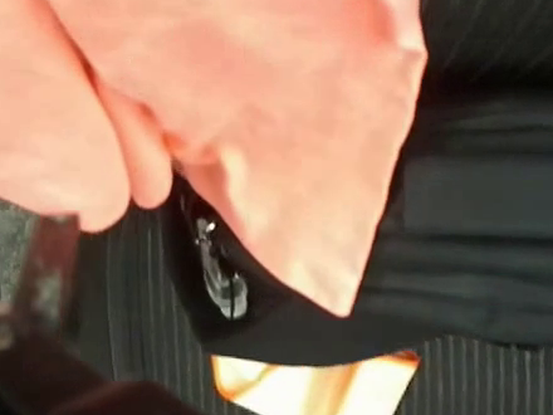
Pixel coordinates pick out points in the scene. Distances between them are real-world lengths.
**Find the distance between point (409, 268) and point (375, 395).**
They're about 45.7 cm apart.

**Find the distance between point (449, 352) and the camera.**
Somewhere near 84.7 cm.

**please estimate depth for point (146, 312)**
I'd say 81.7 cm.

**camera to point (473, 88) distance pls**
Somewhere near 39.7 cm.

**Which lies at a shorter distance from the camera: point (375, 395) or point (409, 268)?**
Point (409, 268) is in front.

**Could you work out the distance between point (449, 352) and point (473, 88)?**
approx 48.7 cm

**What's the depth to point (47, 315)?**
12.4 cm from the camera.

